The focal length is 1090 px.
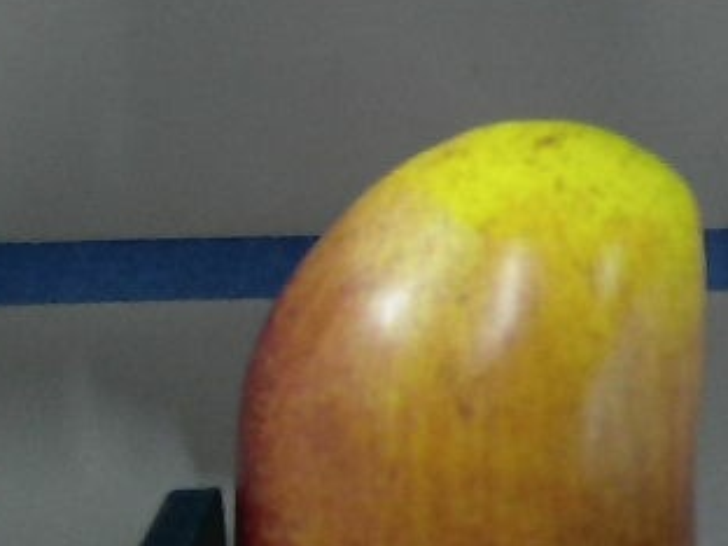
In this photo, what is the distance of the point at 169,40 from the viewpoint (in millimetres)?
182

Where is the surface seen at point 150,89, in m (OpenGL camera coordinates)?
(-0.036, 0.031, -0.183)

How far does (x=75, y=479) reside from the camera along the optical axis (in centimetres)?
19.8

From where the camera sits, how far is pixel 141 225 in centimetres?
18.8

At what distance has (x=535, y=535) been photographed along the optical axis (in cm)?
13.5

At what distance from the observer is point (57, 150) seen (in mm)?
186

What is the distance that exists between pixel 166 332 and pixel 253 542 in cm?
5.4

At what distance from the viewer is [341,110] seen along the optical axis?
7.26 inches

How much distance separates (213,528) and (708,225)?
10.1cm

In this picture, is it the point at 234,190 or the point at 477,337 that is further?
the point at 234,190

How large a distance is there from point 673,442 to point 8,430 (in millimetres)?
114

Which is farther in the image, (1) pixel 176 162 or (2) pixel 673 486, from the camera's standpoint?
(1) pixel 176 162

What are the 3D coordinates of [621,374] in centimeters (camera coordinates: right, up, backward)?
(3.3, -1.3, -13.8)

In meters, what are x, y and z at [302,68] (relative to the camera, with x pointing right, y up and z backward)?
(-0.010, 0.034, -0.183)

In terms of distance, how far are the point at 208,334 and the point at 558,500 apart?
78 mm

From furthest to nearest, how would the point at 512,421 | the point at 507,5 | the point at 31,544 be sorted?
the point at 31,544
the point at 507,5
the point at 512,421

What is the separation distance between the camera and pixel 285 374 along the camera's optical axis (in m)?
0.146

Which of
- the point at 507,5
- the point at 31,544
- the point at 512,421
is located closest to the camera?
the point at 512,421

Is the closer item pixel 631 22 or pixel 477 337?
pixel 477 337

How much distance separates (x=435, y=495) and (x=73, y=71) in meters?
0.096

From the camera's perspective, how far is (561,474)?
0.136 metres

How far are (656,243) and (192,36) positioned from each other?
0.280 feet

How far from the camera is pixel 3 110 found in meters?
0.184
